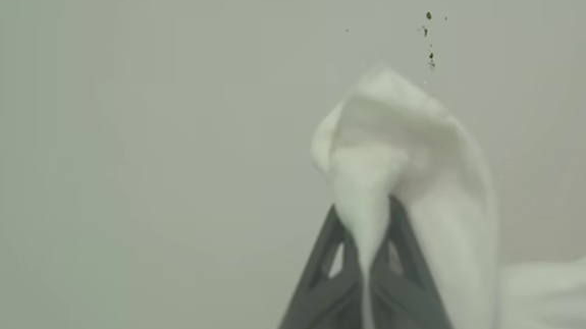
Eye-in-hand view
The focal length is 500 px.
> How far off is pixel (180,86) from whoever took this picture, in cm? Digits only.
37.4
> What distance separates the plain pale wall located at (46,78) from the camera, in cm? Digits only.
37.8
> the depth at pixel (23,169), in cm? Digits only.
37.1
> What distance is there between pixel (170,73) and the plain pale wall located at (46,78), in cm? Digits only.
8.3
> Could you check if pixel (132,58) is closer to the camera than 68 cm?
Yes.
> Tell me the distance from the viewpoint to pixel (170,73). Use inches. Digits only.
14.7
